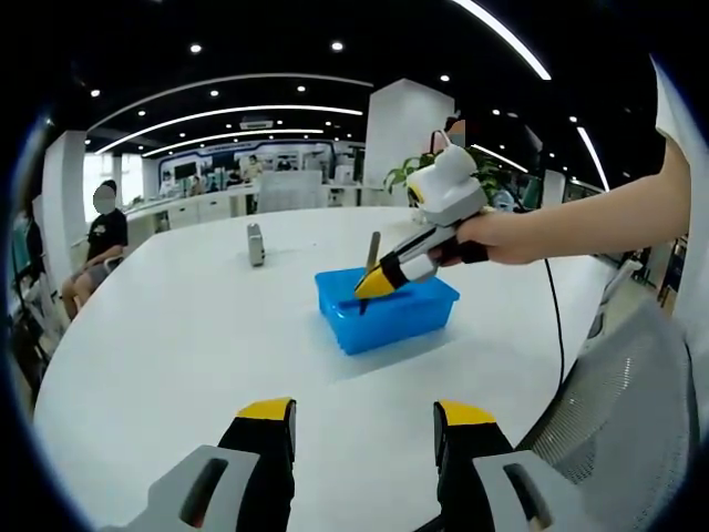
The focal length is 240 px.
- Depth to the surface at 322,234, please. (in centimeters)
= 69
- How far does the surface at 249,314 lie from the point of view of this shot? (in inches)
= 12
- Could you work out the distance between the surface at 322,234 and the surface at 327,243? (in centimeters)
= 9
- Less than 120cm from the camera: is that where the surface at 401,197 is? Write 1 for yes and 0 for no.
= 0
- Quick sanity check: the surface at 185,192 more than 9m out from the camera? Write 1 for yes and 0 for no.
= 0
